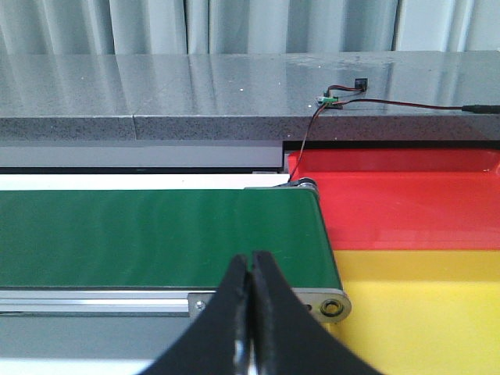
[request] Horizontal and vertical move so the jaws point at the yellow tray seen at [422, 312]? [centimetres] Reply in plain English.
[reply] About 14.7 cm to the right and 15.6 cm down.
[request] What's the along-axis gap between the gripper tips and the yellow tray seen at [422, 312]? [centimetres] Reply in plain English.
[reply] I'd say 17.8 cm.
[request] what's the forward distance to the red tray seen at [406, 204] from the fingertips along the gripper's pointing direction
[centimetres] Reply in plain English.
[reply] 36.4 cm.
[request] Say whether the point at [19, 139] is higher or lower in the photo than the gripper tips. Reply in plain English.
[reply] The point at [19, 139] is higher in the photo.
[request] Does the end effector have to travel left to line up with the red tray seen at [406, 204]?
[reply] no
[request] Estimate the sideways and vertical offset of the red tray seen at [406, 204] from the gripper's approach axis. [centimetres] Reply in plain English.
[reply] To center the red tray seen at [406, 204] on the tool axis, the gripper moves 20.1 cm to the right and 13.7 cm down.
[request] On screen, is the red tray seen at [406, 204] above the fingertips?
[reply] Yes.
